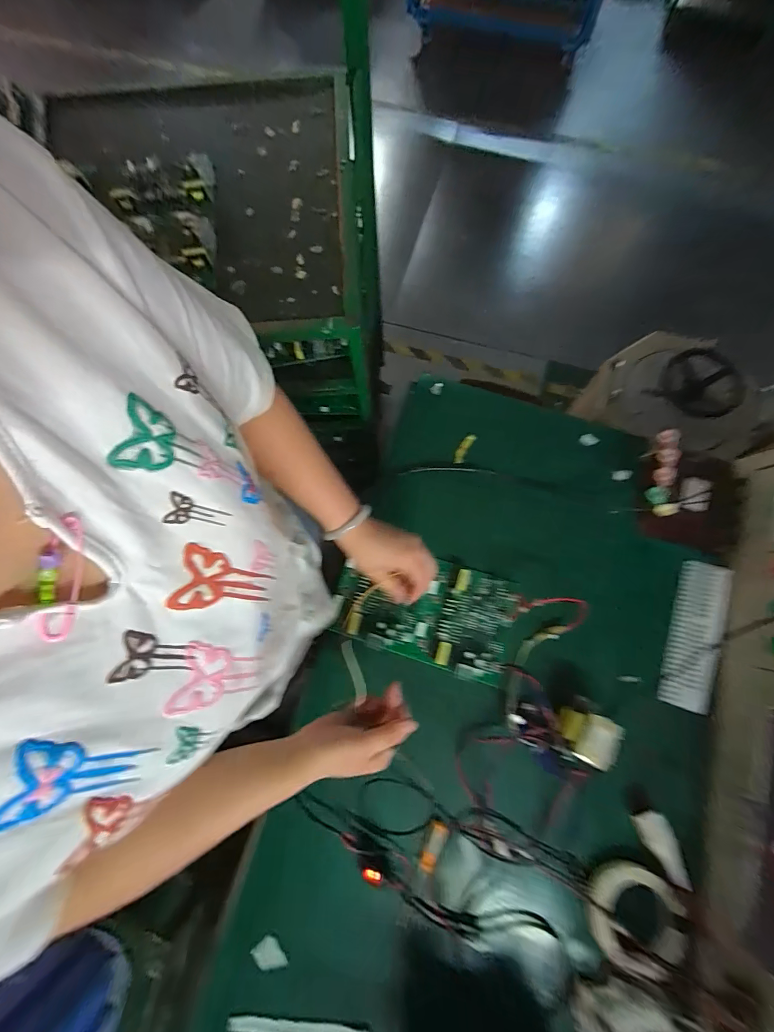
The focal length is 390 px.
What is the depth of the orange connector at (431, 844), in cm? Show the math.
Edge pixels: (442, 822), (422, 872)
True size ≈ 6.9 cm
Size in pixels = √((442 - 422)² + (872 - 822)²) = 54 px
Distance from the camera = focal length · true size / size in pixels = 390 · 6.9 / 54 = 49.8 cm
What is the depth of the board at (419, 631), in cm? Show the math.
Edge pixels: (341, 579), (507, 635)
True size ≈ 25.9 cm
Size in pixels = √((507 - 341)² + (635 - 579)²) = 175 px
Distance from the camera = focal length · true size / size in pixels = 390 · 25.9 / 175 = 57.7 cm
